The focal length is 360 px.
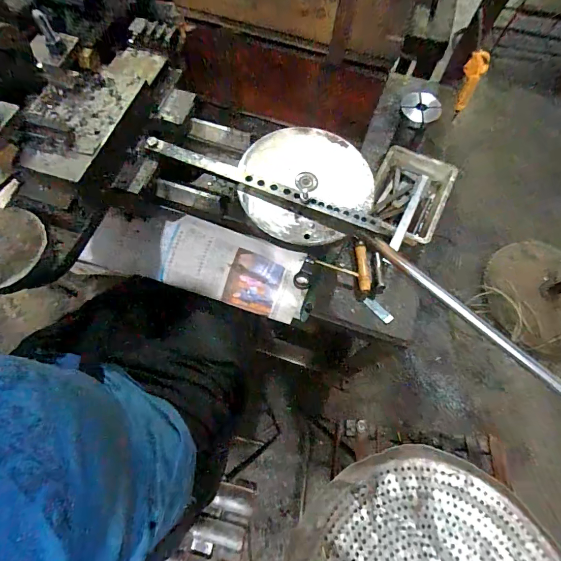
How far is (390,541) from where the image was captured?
1.707 ft

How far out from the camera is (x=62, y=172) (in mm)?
406

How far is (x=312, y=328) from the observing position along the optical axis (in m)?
0.59

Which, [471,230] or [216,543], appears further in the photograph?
[471,230]

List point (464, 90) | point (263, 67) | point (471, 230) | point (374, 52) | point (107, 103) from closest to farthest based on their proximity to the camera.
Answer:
point (107, 103) < point (374, 52) < point (263, 67) < point (464, 90) < point (471, 230)

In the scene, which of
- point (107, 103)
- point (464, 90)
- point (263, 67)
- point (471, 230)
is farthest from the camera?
point (471, 230)

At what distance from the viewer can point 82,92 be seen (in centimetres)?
44.9

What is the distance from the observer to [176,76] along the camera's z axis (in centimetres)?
56.4

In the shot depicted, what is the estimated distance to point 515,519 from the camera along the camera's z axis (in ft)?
1.67

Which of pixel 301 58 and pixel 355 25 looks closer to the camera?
pixel 355 25

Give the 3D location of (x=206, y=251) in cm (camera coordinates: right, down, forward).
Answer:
(-11.9, -4.8, 57.3)

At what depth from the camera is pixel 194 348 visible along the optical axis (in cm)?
56.2

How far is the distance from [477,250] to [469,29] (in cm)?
85.7

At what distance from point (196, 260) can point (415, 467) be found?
18.06 inches

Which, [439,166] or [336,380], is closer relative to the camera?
[336,380]

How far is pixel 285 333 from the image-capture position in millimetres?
588

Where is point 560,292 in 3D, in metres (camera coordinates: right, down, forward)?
(1.018, 0.040, 1.296)

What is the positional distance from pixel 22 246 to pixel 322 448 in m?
0.52

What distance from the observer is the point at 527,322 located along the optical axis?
4.457ft

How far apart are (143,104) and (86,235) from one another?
0.657 ft

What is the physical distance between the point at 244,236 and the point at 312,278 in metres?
0.13

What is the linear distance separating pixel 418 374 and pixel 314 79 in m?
0.52

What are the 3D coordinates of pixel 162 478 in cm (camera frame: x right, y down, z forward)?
(-15.0, 25.2, 46.8)
